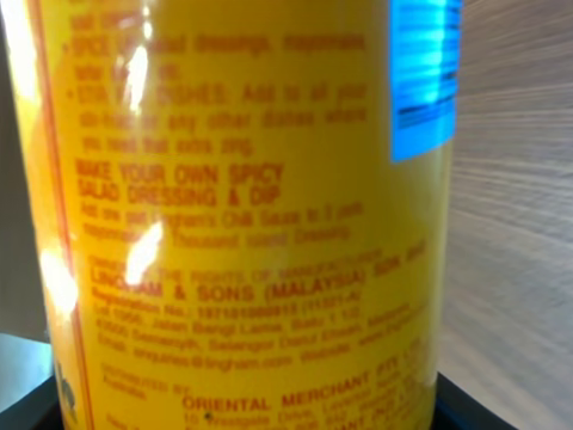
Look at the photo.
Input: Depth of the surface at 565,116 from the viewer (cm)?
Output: It's about 18.9 cm away.
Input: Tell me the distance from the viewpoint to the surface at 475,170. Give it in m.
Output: Looks like 0.236 m.
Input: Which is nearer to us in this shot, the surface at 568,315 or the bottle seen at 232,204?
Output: It's the bottle seen at 232,204.
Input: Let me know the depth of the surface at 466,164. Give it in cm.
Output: Around 24.5 cm.
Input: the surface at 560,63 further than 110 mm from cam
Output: yes
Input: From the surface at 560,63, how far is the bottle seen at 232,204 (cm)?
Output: approx 21.8 cm
